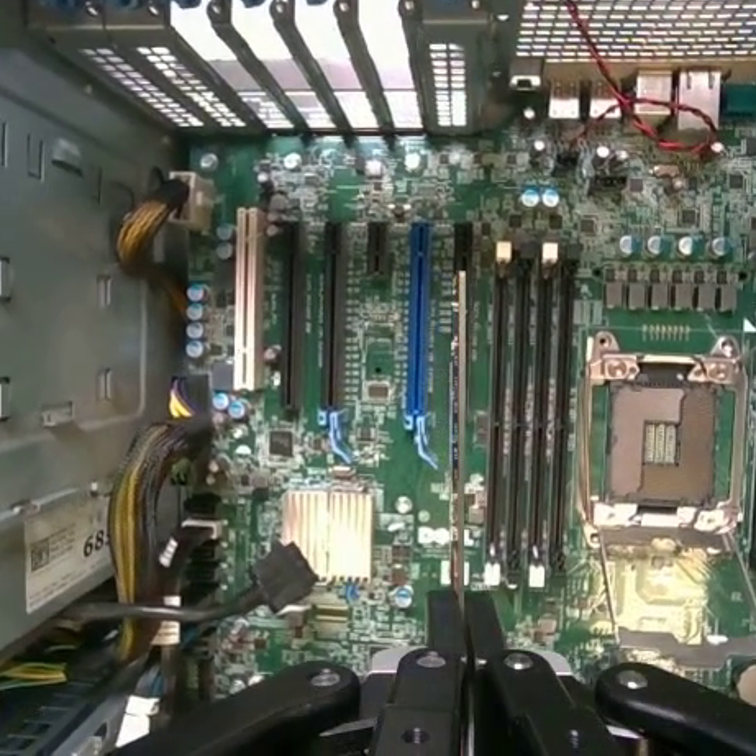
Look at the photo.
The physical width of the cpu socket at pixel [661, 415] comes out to 7.8cm.
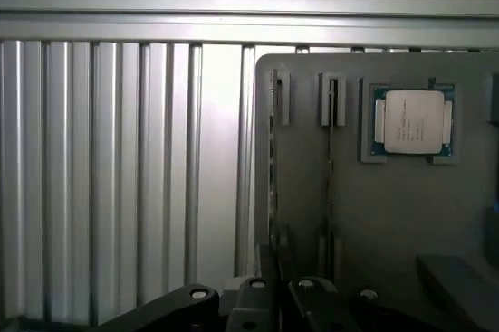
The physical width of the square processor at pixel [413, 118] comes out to 5.0cm.
